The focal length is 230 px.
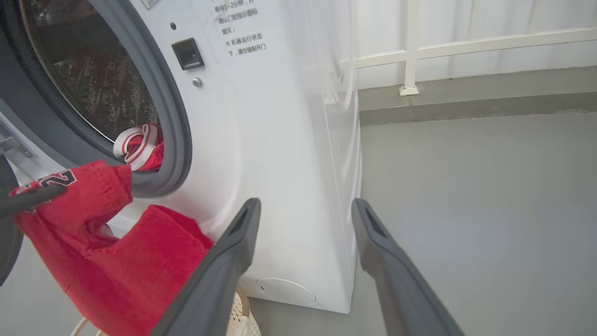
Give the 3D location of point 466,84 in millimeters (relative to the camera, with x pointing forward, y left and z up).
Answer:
(868, -653, 331)

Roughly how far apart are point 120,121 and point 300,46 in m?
0.44

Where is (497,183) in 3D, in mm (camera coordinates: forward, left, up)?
(565, -505, -34)

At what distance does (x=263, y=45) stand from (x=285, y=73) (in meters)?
0.02

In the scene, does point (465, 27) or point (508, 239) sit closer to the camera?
point (508, 239)

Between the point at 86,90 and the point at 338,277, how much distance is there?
52.6 cm

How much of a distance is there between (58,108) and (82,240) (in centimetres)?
24.5

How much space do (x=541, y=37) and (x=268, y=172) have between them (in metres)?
1.05

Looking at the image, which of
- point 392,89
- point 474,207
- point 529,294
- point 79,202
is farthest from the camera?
point 392,89

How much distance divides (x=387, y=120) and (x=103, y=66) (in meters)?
0.85

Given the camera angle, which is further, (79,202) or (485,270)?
(485,270)

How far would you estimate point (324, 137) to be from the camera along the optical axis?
8.50 inches

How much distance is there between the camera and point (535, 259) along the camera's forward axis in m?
0.40

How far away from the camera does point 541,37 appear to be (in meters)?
0.70

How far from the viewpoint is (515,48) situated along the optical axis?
0.74 meters

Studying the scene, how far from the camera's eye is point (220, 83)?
18.7 cm

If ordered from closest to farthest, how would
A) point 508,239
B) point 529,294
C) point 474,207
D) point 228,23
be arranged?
point 228,23 < point 529,294 < point 508,239 < point 474,207

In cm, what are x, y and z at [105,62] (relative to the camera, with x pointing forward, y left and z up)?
(44.4, 39.0, 21.7)

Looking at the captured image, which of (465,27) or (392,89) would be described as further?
(392,89)

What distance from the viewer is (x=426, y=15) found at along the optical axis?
767 mm

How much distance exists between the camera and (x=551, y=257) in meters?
0.40

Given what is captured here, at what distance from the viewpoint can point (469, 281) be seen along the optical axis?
403mm

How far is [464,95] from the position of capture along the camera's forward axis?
0.81 meters
